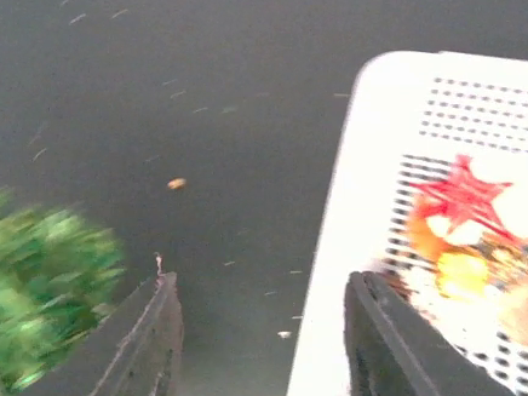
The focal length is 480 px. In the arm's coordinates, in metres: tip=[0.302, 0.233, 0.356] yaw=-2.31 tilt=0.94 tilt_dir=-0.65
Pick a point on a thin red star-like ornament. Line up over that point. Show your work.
Thin red star-like ornament: at (463, 198)
Going straight down, the gripper lands at: (310, 353)
Gap right in the image ~ 0.135 m
Gap up in the image ~ 0.125 m
Image right, in the arm's axes = (cos(yaw), sin(yaw)) = (cos(-2.31), sin(-2.31)) = (-0.674, -0.739)
Image up, in the arm's axes = (-sin(yaw), cos(yaw)) = (0.739, -0.674)
Move = gap right * image right + gap up * image up = 0.135 * (-0.674, -0.739) + 0.125 * (0.739, -0.674) = (0.001, -0.184) m
Target = tip + move = (0.302, 0.233) + (0.001, -0.184) = (0.303, 0.049) m
Length of the move = sqrt(0.001**2 + (-0.184)**2) = 0.184 m
Already lined up (within 0.02 m)? 0.184 >= 0.02, so no
